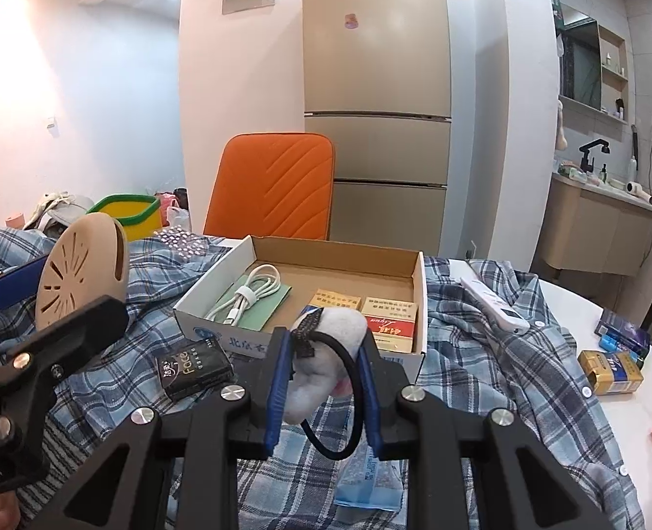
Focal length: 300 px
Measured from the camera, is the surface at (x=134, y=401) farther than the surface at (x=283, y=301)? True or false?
false

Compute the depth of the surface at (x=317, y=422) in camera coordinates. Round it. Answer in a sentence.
From the lens, the surface at (x=317, y=422) is about 21 cm away.

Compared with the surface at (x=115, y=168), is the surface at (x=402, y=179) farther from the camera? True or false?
false

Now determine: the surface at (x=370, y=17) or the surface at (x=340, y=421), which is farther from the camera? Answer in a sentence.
As for the surface at (x=370, y=17) and the surface at (x=340, y=421), the farther away is the surface at (x=370, y=17).

